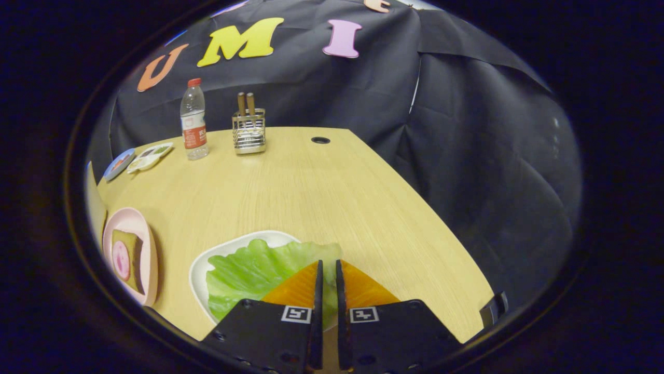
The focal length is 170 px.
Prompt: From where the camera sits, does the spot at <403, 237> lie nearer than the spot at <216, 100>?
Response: Yes

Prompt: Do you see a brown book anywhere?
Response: No

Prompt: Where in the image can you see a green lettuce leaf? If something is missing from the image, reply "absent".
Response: <254, 275>

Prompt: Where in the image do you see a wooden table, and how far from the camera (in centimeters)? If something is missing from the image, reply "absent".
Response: <311, 192>, 27 cm

